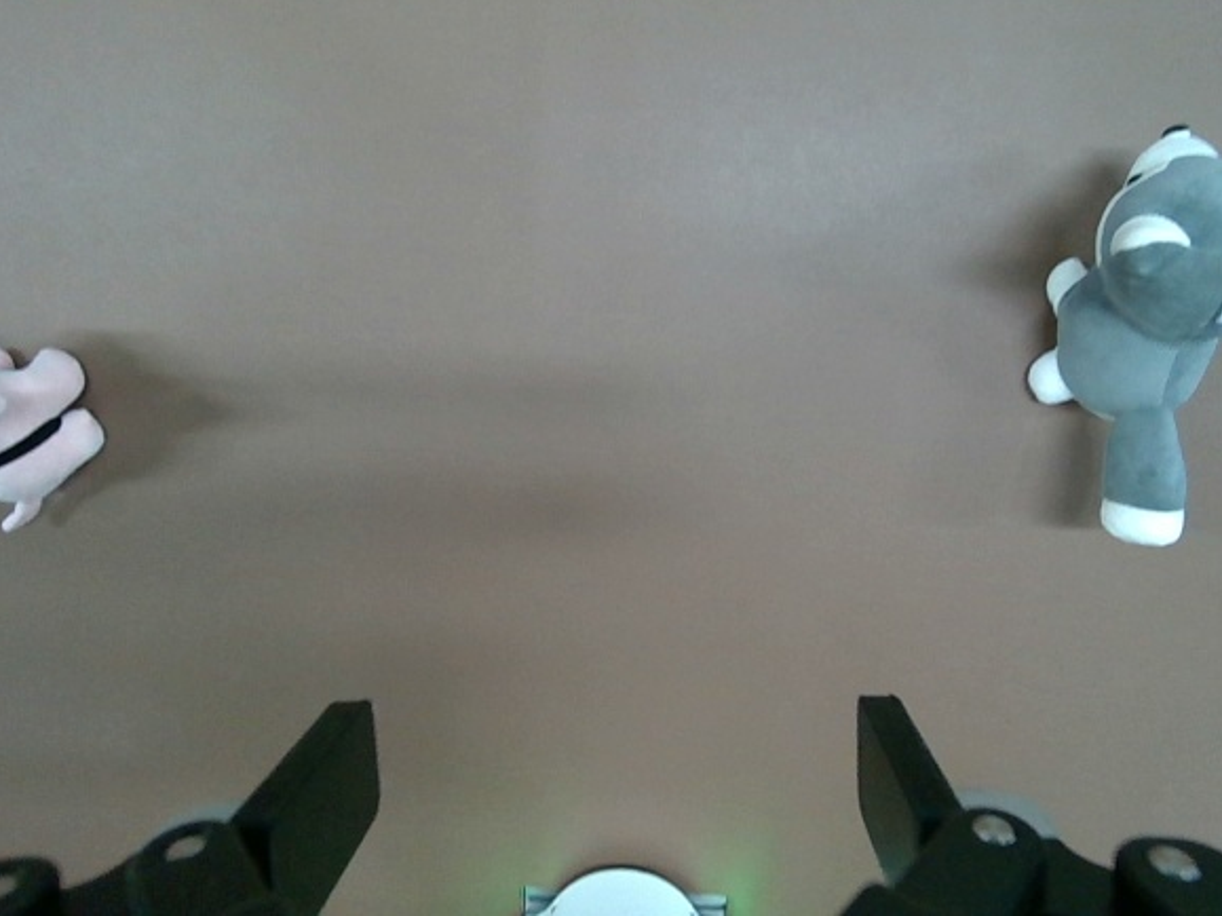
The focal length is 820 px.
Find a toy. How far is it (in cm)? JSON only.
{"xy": [45, 440], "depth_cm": 60.4}
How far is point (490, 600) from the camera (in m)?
0.678
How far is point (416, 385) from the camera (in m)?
0.644
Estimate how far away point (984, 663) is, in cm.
68.8
